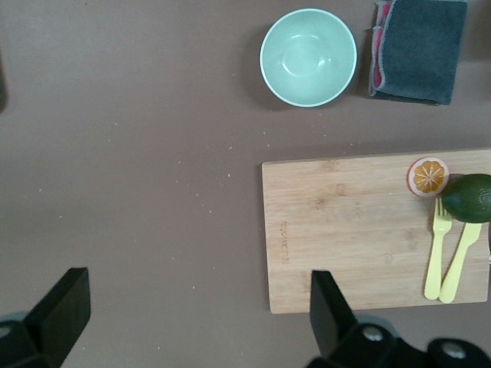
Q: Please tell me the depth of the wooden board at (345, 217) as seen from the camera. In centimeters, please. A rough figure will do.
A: ~54 cm
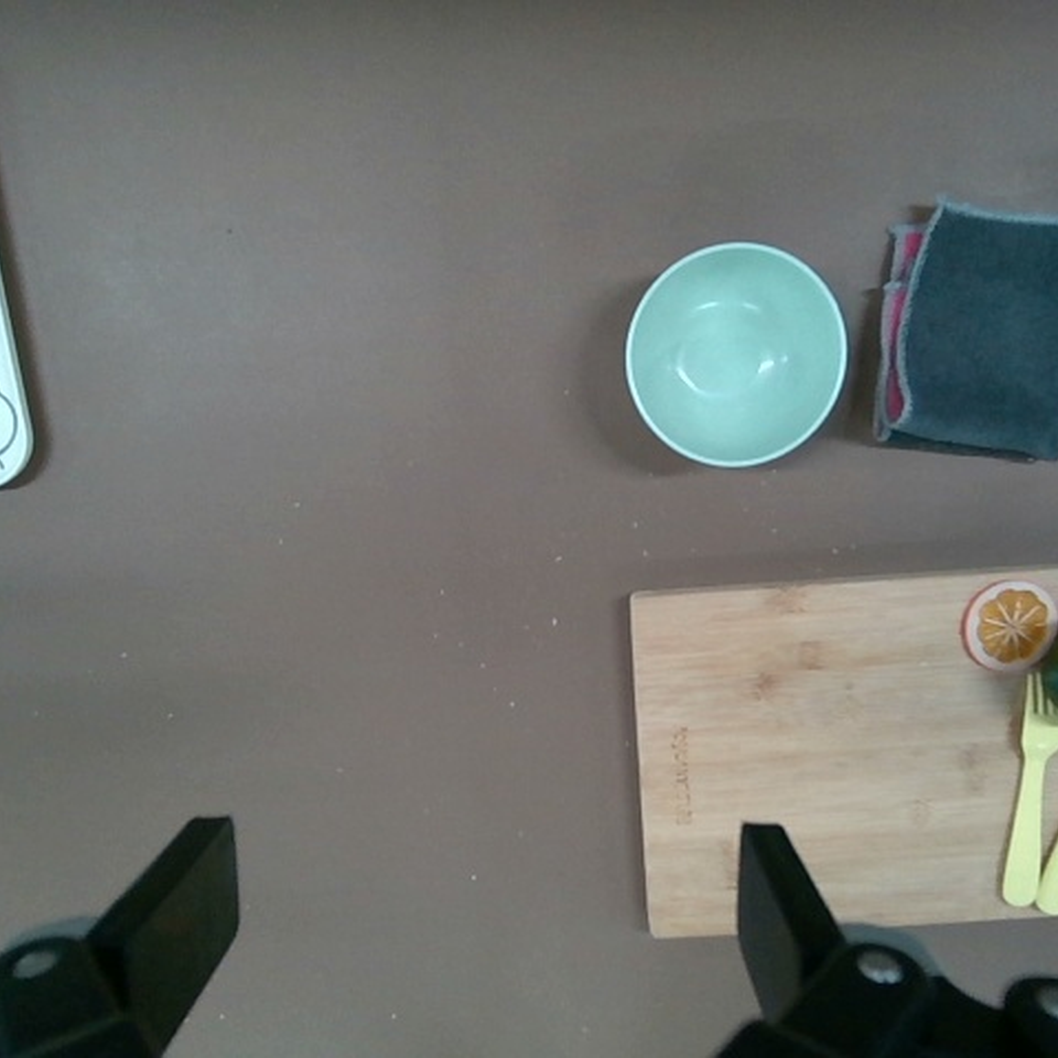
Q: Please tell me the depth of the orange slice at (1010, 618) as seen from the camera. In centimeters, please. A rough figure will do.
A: ~52 cm
